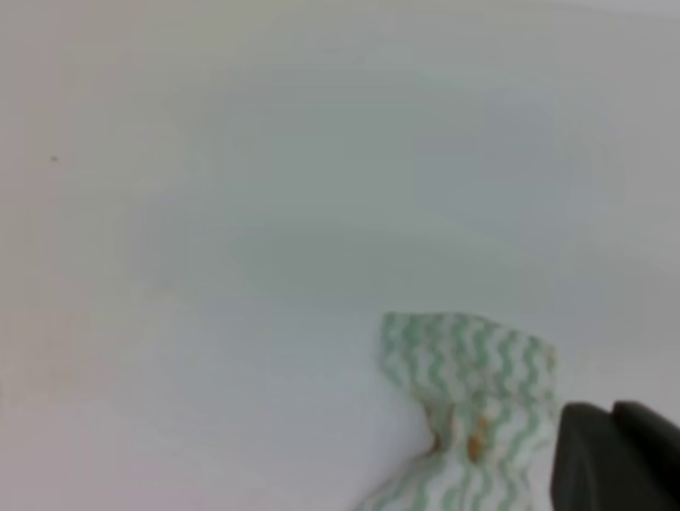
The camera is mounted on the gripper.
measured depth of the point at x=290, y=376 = 38.0 centimetres
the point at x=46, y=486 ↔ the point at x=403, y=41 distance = 35.9 centimetres
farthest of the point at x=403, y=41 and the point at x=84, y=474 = The point at x=403, y=41
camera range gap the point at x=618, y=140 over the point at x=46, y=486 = 13.1 centimetres
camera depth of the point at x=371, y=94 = 46.4 centimetres
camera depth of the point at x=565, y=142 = 45.5 centimetres
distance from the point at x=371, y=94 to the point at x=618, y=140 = 16.8 centimetres
